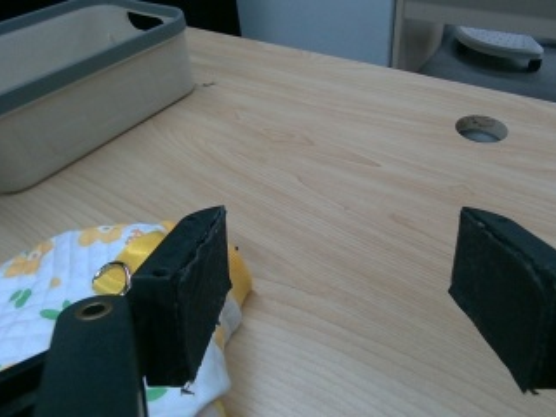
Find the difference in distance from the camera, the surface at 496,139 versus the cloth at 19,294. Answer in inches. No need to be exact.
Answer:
5 in
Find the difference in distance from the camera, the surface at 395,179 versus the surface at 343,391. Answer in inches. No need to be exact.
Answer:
5 in
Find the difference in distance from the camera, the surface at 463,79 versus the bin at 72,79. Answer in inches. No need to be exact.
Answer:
46 in
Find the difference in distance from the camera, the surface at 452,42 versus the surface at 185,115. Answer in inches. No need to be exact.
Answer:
53 in
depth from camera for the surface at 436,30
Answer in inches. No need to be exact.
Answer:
65 in
